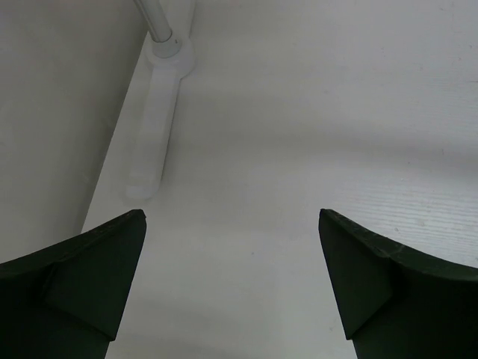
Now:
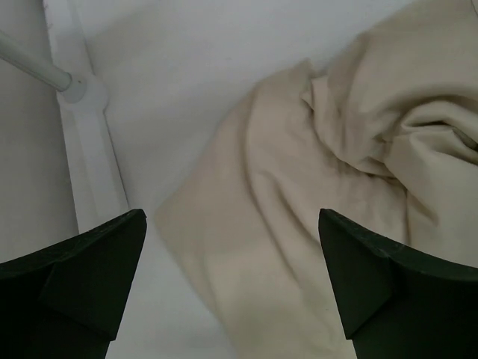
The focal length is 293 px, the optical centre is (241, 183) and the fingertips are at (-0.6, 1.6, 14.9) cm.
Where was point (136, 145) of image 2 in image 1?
[197, 124]
